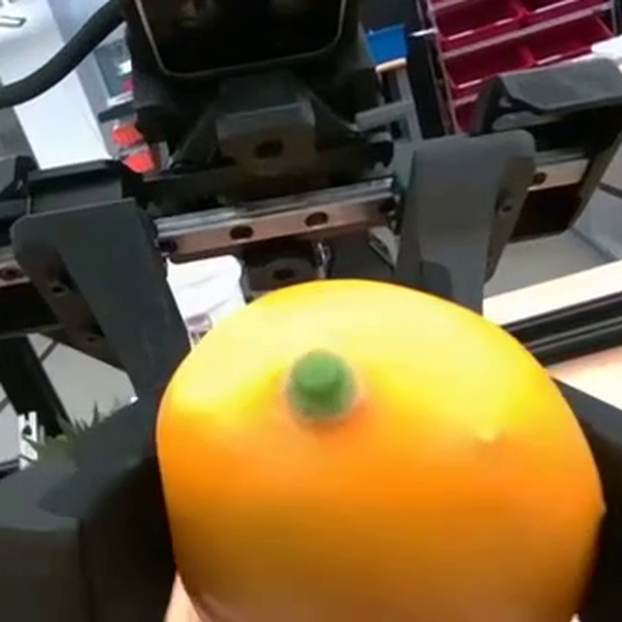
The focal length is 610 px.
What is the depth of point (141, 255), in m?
0.133
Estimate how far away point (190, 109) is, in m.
0.148
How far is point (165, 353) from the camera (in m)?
0.130
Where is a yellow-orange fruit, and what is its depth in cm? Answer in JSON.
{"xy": [381, 482], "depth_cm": 5.8}
